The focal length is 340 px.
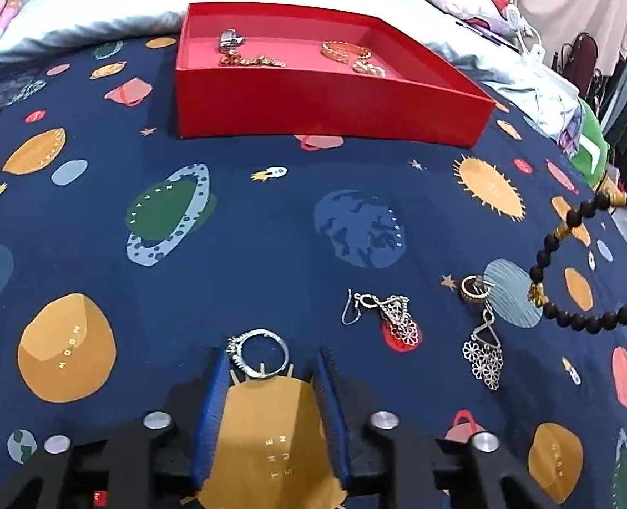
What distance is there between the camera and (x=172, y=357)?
4.65 inches

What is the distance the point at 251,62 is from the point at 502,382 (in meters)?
0.317

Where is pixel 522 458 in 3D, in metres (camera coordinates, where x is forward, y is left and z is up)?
(0.118, -0.104, -0.093)

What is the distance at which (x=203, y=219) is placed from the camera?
0.531 feet

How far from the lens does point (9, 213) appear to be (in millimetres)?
138

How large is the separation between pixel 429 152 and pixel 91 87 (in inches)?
11.69

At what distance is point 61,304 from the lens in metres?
0.117

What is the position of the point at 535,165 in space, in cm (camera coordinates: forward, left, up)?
(30.0, -23.9, 9.5)

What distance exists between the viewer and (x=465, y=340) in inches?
6.00

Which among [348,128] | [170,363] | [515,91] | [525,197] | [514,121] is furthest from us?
[515,91]

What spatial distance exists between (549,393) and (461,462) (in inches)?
4.82

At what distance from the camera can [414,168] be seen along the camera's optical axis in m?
0.227

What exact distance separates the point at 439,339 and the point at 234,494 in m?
0.110

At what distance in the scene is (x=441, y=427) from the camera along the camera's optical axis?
0.124 m

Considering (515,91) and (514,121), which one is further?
(515,91)

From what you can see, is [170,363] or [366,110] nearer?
[170,363]

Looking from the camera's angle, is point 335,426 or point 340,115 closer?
point 335,426

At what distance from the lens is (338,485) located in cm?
10.3

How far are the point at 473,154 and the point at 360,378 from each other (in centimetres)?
22.6

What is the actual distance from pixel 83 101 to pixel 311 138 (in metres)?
0.196

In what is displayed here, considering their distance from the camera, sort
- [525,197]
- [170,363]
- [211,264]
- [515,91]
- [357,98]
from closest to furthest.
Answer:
[170,363] → [211,264] → [357,98] → [525,197] → [515,91]

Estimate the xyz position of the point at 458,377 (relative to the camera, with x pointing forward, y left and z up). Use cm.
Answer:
(13.9, -6.7, -5.5)

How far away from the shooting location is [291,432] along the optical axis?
4.40 inches
